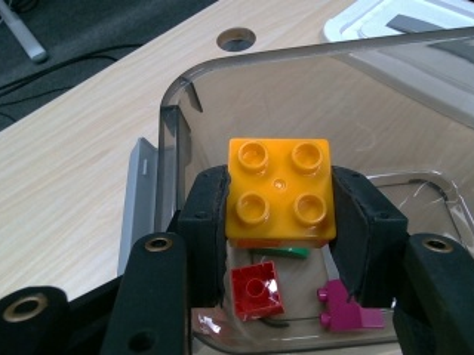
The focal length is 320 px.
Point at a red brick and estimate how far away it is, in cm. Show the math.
Pixel: (258, 290)
Opposite edges: (250, 266), (260, 317)
Size in pixels = √((260 - 250)² + (317 - 266)²) = 52 px
True size ≈ 3.4 cm
Distance = focal length · true size / size in pixels = 320 · 3.4 / 52 = 20.9 cm
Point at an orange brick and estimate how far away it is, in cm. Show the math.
Pixel: (277, 194)
Opposite edges: (280, 139), (280, 246)
Size in pixels = 246 - 139 = 107 px
True size ≈ 3.6 cm
Distance = focal length · true size / size in pixels = 320 · 3.6 / 107 = 10.8 cm
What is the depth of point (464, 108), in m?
0.232
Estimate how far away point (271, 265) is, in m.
0.226
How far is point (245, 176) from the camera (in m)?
0.103
